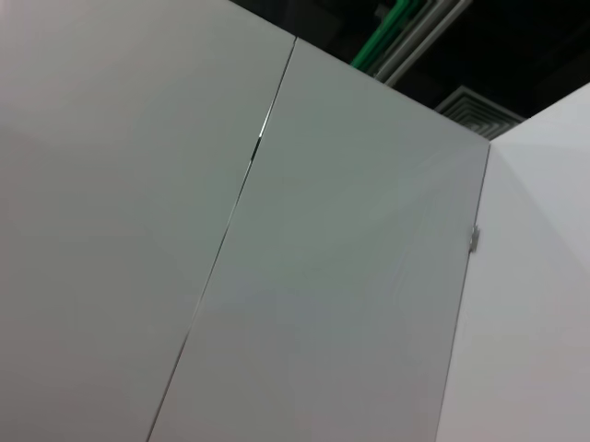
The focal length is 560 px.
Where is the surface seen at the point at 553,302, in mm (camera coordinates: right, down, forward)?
(323, 102, 721)

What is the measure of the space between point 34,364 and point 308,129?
0.47 meters

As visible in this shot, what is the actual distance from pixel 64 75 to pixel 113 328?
1.081 feet

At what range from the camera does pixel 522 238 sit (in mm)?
806

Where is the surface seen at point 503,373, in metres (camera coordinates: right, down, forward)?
(0.268, 0.200, 0.746)

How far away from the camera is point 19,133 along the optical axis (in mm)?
694

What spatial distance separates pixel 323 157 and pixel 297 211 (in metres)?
0.10

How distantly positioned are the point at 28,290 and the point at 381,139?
0.53 m

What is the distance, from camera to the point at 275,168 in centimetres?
78.6

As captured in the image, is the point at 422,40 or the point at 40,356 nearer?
the point at 40,356

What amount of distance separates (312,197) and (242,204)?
0.10m

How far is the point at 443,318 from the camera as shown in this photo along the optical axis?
0.83 meters

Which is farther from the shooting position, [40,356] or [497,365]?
[497,365]

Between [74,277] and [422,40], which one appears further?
[422,40]

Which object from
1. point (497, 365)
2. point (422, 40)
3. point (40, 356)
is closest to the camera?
point (40, 356)

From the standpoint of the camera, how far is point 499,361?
0.76 metres

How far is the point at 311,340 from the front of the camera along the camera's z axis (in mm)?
748

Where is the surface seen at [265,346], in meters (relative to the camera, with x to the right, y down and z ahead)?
(-0.046, 0.161, 0.723)

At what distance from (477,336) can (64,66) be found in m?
0.67

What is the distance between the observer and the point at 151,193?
28.55 inches

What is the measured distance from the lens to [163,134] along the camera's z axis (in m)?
0.74

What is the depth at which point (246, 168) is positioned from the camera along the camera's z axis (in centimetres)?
77.2

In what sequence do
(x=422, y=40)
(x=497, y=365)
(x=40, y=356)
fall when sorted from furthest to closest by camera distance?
(x=422, y=40) > (x=497, y=365) > (x=40, y=356)
